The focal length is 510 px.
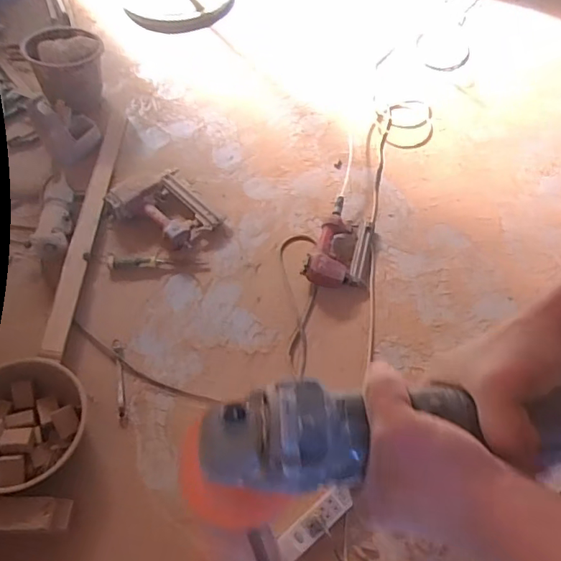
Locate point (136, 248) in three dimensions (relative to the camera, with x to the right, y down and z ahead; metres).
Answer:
(-0.386, -0.087, 1.370)

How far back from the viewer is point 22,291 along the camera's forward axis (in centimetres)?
135.4

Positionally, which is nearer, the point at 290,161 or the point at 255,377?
the point at 255,377

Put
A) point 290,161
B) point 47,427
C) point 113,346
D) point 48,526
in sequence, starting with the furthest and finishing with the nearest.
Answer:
1. point 290,161
2. point 113,346
3. point 47,427
4. point 48,526

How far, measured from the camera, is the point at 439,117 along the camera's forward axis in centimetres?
171.3

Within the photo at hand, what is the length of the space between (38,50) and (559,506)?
1.69 m

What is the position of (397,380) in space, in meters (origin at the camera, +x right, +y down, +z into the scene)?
(0.074, 0.063, 0.322)

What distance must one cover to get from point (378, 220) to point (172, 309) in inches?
24.79

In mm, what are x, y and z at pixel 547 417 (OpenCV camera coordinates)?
(174, 89, 333)

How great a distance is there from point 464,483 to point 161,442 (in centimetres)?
96.0

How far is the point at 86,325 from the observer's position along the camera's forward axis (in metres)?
1.25

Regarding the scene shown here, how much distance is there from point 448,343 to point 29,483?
3.264 ft

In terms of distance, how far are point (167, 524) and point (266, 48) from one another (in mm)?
1562

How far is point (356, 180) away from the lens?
60.53 inches

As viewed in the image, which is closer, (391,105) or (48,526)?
(48,526)

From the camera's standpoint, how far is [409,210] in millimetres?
1507

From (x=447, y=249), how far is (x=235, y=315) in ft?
2.06

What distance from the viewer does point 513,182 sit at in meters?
1.58

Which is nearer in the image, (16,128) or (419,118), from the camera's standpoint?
(16,128)

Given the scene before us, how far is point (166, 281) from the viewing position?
1326 mm

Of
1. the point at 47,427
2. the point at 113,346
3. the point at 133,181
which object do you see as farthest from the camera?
the point at 133,181

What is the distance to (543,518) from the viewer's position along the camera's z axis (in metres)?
0.26

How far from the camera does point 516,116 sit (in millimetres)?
1729
